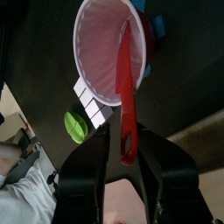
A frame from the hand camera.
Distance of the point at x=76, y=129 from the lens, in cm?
34.2cm

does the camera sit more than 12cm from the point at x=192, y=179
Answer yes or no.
no

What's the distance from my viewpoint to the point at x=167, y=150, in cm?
8.5cm

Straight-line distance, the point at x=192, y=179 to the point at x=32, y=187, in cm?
90.9cm

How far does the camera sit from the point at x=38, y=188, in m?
0.772m

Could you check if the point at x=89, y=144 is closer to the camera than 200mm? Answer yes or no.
yes

